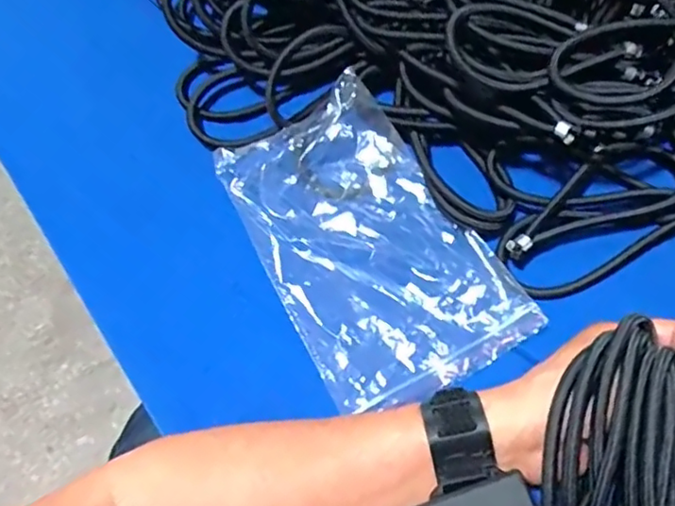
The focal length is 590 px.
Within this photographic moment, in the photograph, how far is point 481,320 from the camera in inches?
16.44

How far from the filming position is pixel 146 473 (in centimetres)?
31.9

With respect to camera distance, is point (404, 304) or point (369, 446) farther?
point (404, 304)

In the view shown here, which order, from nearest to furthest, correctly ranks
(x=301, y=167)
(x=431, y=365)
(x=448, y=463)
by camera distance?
(x=448, y=463)
(x=431, y=365)
(x=301, y=167)

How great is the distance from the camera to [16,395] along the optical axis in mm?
1133

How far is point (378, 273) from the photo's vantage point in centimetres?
43.5

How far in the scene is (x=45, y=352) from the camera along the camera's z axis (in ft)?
3.85

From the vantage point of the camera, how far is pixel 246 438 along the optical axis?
1.112ft

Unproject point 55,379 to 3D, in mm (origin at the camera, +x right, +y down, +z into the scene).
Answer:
(-537, 240, 1144)

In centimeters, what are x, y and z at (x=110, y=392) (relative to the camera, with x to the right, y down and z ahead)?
(-42.9, 26.4, 113.7)

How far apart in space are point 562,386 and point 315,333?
0.17 m

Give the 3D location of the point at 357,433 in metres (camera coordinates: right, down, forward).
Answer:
(0.012, 0.104, 0.342)

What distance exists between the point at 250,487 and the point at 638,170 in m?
0.39

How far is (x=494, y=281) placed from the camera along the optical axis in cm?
42.5

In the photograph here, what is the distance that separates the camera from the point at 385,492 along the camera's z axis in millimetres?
330

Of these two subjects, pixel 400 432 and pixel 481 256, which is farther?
pixel 481 256

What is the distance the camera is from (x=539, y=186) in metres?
0.48

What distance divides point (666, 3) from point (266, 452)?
1.509 ft

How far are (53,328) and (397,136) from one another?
979mm

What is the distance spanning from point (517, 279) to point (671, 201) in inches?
5.49

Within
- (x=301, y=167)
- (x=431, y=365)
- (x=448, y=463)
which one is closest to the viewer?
(x=448, y=463)

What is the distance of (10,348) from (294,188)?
3.168 feet
